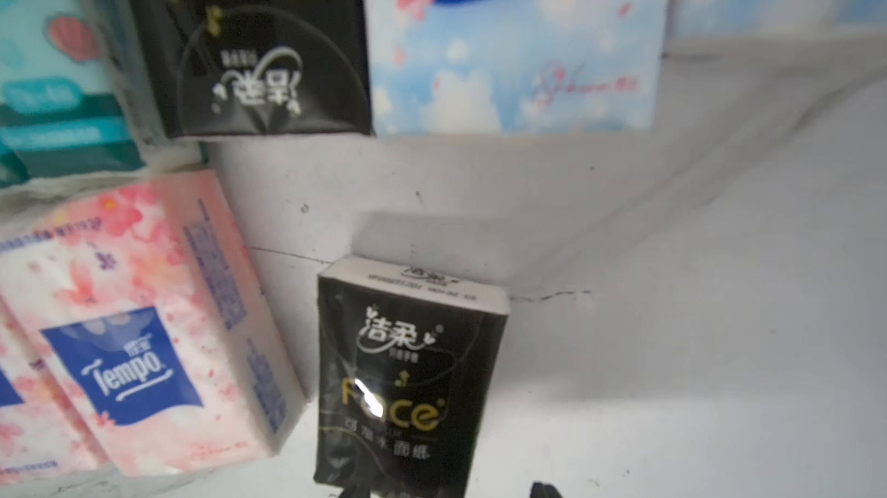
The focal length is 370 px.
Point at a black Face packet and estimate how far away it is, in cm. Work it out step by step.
Pixel: (411, 325)
Opposite edges: (320, 364), (484, 403)
Size in pixels = sqrt((484 - 320)^2 + (403 - 364)^2) = 169 px
Real size ≈ 4.2 cm
Depth = focal length * real size / size in pixels = 370 * 4.2 / 169 = 9.2 cm
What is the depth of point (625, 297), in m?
0.104
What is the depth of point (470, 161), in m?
0.094
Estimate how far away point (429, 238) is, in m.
0.102
